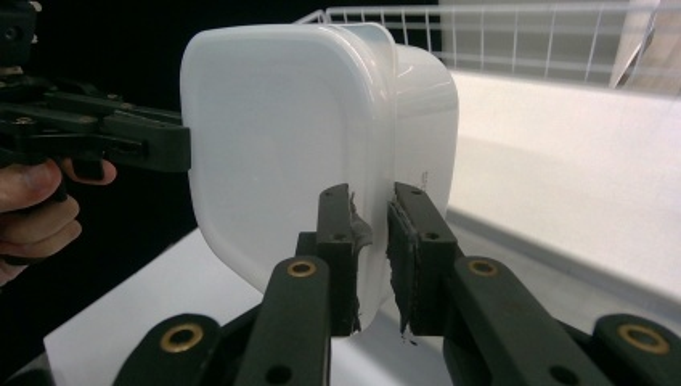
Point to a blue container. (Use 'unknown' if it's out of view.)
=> unknown
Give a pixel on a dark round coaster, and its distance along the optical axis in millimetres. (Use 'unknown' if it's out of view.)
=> unknown
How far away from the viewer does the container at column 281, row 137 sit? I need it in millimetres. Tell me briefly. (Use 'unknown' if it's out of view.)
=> Close to 153 mm.
